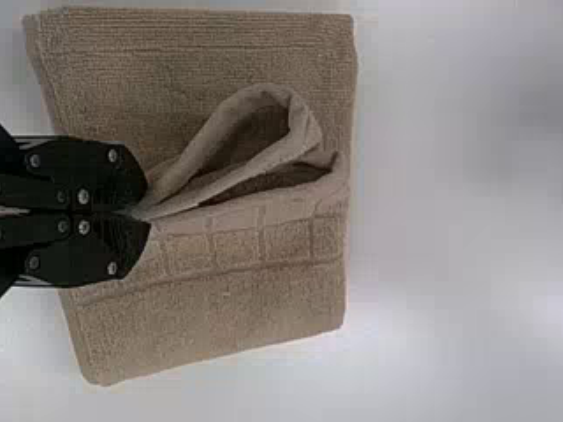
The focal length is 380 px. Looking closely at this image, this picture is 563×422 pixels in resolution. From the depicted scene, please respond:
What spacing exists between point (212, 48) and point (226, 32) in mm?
13

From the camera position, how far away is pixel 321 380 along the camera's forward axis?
34.9cm

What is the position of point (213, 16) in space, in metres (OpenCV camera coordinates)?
(-0.039, -0.112, 0.218)

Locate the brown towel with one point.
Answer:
(234,308)

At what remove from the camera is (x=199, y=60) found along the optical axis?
0.234 meters

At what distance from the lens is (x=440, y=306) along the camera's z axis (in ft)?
1.184

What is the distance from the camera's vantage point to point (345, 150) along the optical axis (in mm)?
260

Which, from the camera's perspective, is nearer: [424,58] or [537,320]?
[424,58]

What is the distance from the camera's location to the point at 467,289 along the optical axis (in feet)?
1.191

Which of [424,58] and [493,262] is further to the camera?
[493,262]

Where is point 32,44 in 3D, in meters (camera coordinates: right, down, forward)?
(-0.130, -0.087, 0.196)

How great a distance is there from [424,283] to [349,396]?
0.430 feet

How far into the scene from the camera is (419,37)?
267 millimetres

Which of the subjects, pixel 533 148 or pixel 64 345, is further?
pixel 533 148

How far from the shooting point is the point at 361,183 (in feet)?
0.961

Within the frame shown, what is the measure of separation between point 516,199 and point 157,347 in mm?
325

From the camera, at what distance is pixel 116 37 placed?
0.214m

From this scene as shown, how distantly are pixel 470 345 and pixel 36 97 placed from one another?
430mm
